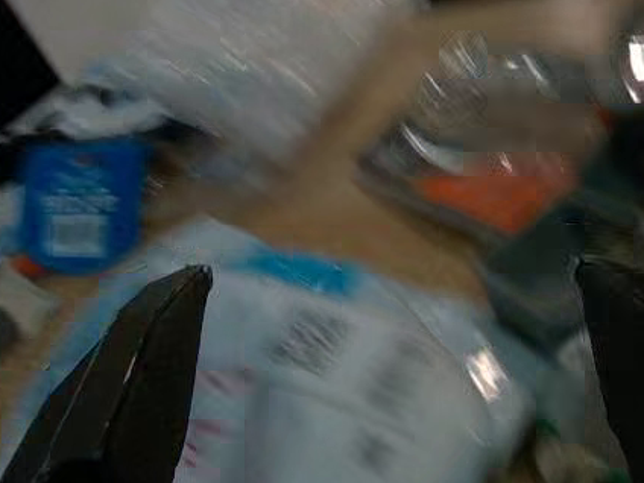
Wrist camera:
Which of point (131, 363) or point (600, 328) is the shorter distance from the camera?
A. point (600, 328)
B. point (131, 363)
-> B.
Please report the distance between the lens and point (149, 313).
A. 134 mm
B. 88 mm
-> B.
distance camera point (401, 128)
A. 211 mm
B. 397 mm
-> B.
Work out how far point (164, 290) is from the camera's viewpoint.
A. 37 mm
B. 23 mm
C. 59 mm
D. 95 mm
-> D.
